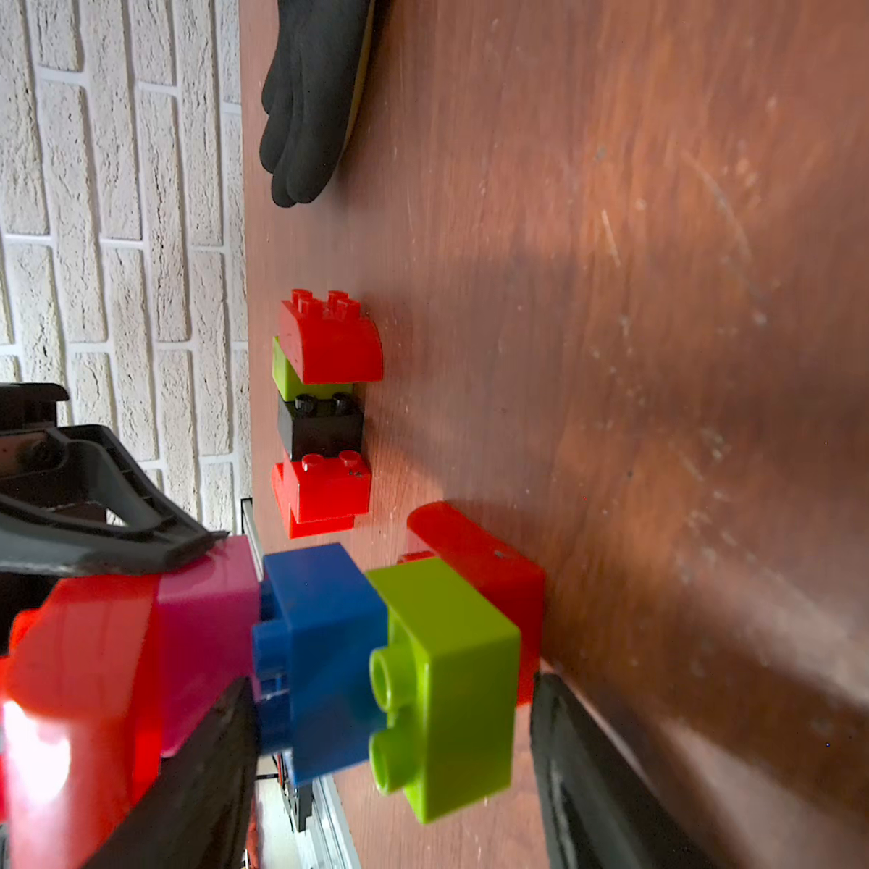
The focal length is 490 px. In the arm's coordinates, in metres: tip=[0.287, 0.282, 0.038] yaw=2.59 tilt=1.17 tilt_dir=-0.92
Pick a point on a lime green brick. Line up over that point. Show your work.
Lime green brick: pixel (446, 665)
Where the gripper would land: (403, 704)
Error right in the picture ≈ 0.011 m
Error up in the picture ≈ 0.013 m
Picture right, in the arm's axes = (cos(yaw), sin(yaw)) = (cos(2.59), sin(2.59)) = (-0.852, 0.524)
Picture up, in the arm's axes = (-sin(yaw), cos(yaw)) = (-0.524, -0.852)
Move = error right × picture right + error up × picture up = 0.011 × (-0.852, 0.524) + 0.013 × (-0.524, -0.852) = (-0.016, -0.005) m
Goal = tip + move = (0.287, 0.282) + (-0.016, -0.005) = (0.271, 0.277) m
Length of the move = √((-0.016)² + (-0.005)²) = 0.017 m
Lined up to begin with (within 0.02 m)? 0.017 < 0.02, so yes
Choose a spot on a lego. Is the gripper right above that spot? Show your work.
Lego: pixel (320, 631)
Where the gripper would land: (403, 704)
Error right in the picture ≈ -0.004 m
Error up in the picture ≈ 0.015 m
Picture right, in the arm's axes = (cos(yaw), sin(yaw)) = (cos(2.59), sin(2.59)) = (-0.852, 0.524)
Picture up, in the arm's axes = (-sin(yaw), cos(yaw)) = (-0.524, -0.852)
Move = error right × picture right + error up × picture up = -0.004 × (-0.852, 0.524) + 0.015 × (-0.524, -0.852) = (-0.004, -0.015) m
Goal = tip + move = (0.287, 0.282) + (-0.004, -0.015) = (0.283, 0.267) m
Length of the move = √((-0.004)² + (-0.015)²) = 0.016 m
Lined up (within 0.02 m)? 0.016 < 0.02, so yes
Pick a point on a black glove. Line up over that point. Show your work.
Black glove: pixel (311, 95)
Where the gripper would land: (403, 704)
Error right in the picture ≈ -0.105 m
Error up in the picture ≈ 0.149 m
Picture right, in the arm's axes = (cos(yaw), sin(yaw)) = (cos(2.59), sin(2.59)) = (-0.852, 0.524)
Picture up, in the arm's axes = (-sin(yaw), cos(yaw)) = (-0.524, -0.852)
Move = error right × picture right + error up × picture up = -0.105 × (-0.852, 0.524) + 0.149 × (-0.524, -0.852) = (0.011, -0.182) m
Goal = tip + move = (0.287, 0.282) + (0.011, -0.182) = (0.298, 0.100) m
Length of the move = √(0.011² + (-0.182)²) = 0.182 m
Lined up to begin with (within 0.02 m)? 0.182 ≥ 0.02, so no
